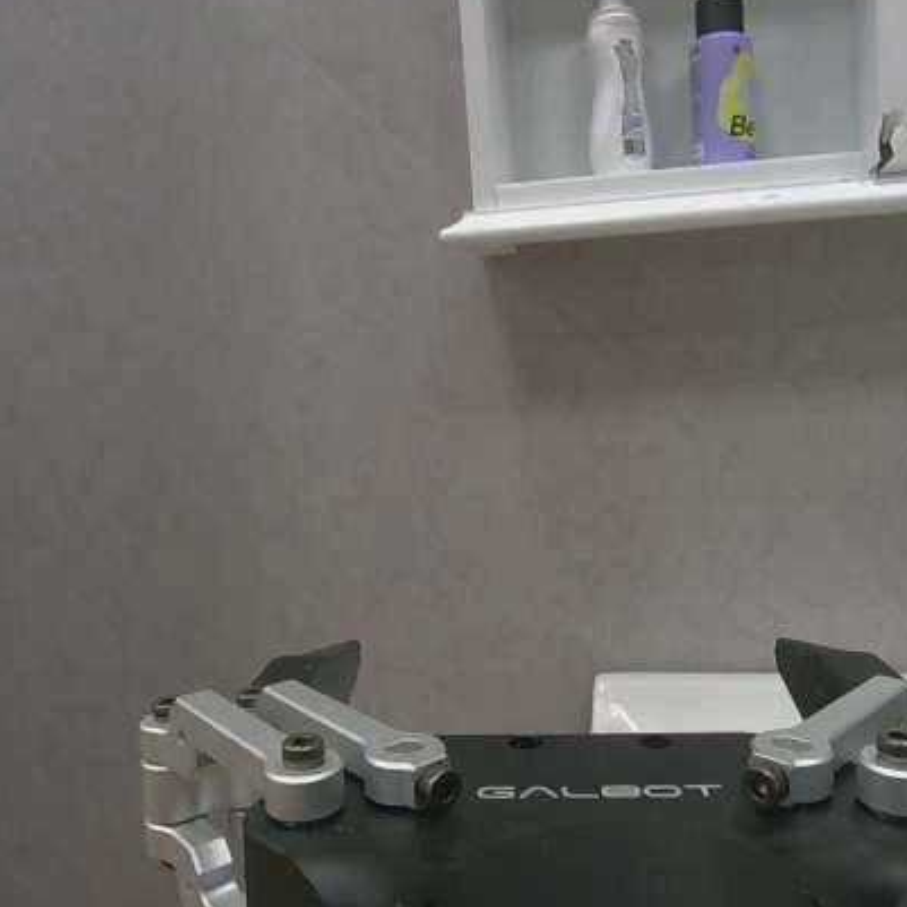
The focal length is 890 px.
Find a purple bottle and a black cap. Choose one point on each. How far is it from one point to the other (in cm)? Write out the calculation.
Purple bottle: at (724, 66), depth ≈ 61.0 cm
Black cap: at (718, 12), depth ≈ 61.3 cm
Difference in the image plane ≈ 4.0 cm
Depth difference = 61.3 - 61.0 = 0.3 cm
Total distance = √(difference in the image plane² + depth difference²) = √(4.0² + 0.3²) = 4.0 cm
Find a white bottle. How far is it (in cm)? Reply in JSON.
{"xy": [623, 145], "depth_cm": 63.1}
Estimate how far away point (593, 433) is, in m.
0.737
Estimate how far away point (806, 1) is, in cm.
66.1
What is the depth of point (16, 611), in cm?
87.8
